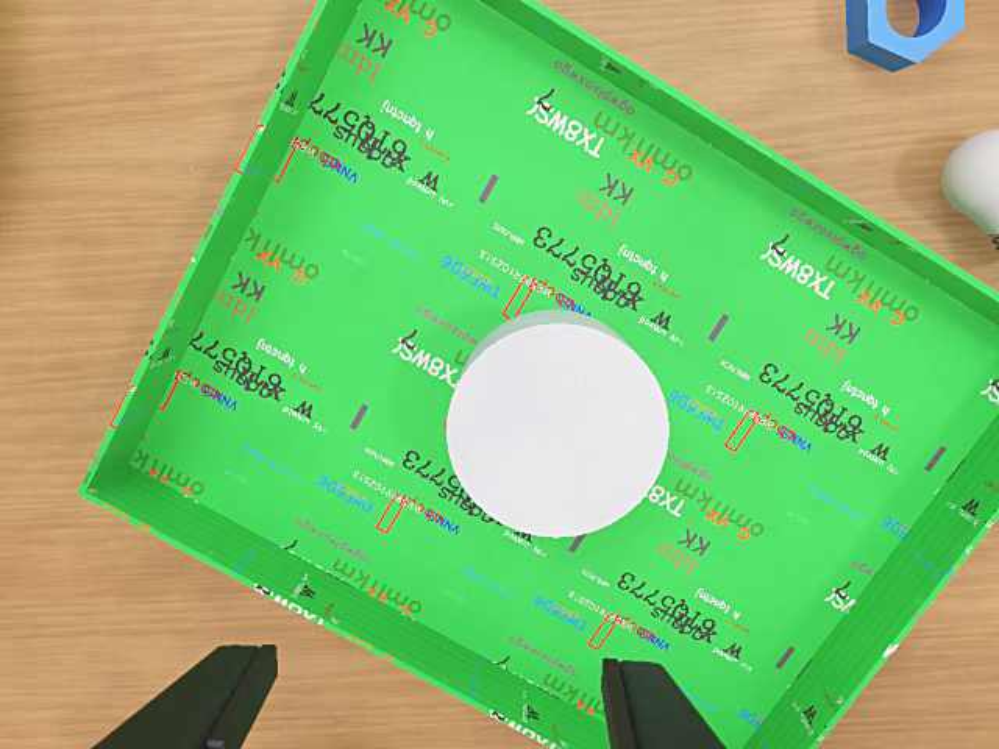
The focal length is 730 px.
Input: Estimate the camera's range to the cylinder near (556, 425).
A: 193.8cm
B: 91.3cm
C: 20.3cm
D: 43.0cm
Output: C
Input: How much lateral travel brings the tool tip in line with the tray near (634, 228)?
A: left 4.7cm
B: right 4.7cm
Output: B
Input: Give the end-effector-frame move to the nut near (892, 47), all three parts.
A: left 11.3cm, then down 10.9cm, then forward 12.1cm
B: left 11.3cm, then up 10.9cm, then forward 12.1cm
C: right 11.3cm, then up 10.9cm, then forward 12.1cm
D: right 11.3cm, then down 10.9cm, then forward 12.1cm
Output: C
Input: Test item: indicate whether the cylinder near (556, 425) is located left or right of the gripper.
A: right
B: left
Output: A
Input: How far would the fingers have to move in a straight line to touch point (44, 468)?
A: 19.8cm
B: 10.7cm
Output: A
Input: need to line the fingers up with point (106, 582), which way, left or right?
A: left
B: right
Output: A
